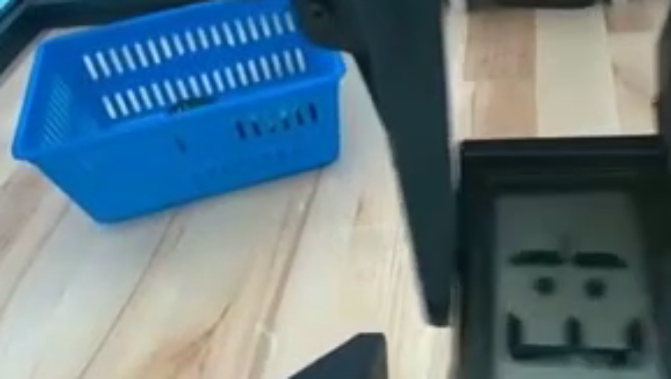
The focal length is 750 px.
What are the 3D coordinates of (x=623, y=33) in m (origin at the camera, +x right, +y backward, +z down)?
(0.176, -0.442, -0.096)

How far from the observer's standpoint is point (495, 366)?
0.10m

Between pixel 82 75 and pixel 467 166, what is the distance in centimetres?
38.1

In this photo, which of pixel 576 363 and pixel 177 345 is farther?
pixel 177 345

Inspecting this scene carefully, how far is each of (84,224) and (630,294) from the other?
0.36 metres

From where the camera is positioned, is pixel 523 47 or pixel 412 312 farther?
pixel 523 47

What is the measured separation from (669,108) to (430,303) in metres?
0.05

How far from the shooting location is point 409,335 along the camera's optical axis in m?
0.31

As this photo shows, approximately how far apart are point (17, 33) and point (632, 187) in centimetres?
55.5

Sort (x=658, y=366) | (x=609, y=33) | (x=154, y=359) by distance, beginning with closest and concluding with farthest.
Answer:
(x=658, y=366)
(x=154, y=359)
(x=609, y=33)

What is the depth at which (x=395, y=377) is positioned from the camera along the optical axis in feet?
0.96

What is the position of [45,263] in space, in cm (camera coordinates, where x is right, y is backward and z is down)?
(-13.7, -39.8, 3.7)

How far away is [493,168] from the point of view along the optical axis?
0.12m

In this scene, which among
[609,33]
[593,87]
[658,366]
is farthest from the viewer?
[609,33]

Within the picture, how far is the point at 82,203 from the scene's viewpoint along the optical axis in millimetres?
395

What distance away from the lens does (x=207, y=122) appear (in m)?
0.38

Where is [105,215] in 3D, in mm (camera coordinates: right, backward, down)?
(-111, -403, 13)

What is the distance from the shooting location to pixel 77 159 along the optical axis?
1.237 ft

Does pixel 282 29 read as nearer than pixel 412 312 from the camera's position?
No

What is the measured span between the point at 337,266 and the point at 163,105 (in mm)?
187

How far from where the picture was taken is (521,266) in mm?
106

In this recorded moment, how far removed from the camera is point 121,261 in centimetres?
38.6
